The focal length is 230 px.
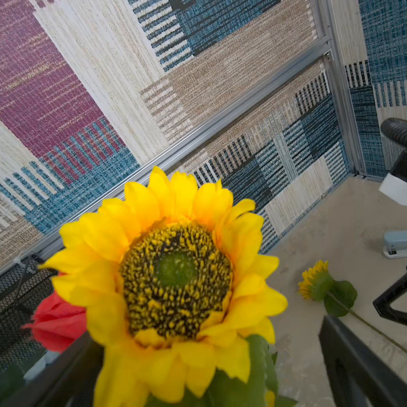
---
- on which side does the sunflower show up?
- Right.
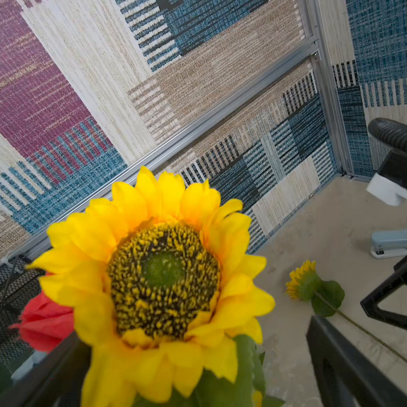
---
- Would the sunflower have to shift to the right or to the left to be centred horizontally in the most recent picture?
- Left.
